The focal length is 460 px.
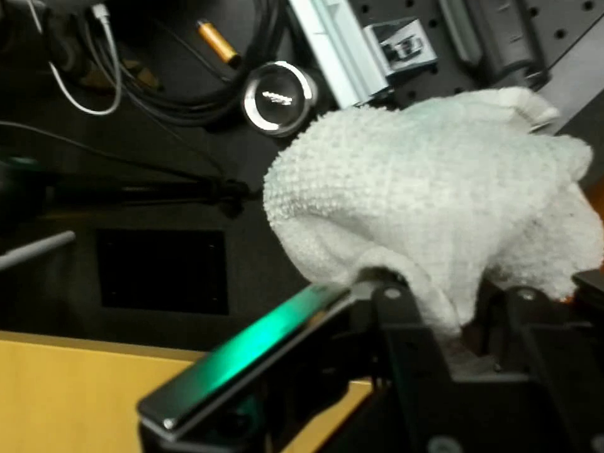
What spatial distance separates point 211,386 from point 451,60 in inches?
12.92

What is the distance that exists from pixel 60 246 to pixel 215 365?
5.326 feet

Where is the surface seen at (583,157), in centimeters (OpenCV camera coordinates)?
(9.0, -2.2, 14.1)

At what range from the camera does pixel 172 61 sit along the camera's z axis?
44.6 centimetres

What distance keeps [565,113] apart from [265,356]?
0.336 metres

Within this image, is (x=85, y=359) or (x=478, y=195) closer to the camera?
(x=478, y=195)

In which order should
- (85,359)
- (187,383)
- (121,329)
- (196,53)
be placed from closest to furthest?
(187,383) < (196,53) < (85,359) < (121,329)

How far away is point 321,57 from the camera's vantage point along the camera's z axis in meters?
0.344

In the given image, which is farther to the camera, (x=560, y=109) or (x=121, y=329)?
(x=121, y=329)

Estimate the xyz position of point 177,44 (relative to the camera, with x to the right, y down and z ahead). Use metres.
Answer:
(-0.115, -0.170, 0.441)

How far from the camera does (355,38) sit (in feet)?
1.108

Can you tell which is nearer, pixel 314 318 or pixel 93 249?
pixel 314 318

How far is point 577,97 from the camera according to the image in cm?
33.2

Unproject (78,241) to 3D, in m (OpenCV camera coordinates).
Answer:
(-0.696, 0.046, 1.512)

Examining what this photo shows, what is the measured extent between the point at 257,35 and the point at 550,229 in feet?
1.022

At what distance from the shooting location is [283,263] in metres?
1.273

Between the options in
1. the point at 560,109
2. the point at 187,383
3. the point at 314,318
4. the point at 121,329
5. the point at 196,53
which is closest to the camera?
the point at 187,383

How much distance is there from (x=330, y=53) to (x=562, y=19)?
0.169m

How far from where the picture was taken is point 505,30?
0.299 metres

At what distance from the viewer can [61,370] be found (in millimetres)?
543

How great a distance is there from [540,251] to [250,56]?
0.313m

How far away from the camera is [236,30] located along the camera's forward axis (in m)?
0.418

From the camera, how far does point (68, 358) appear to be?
0.537 m
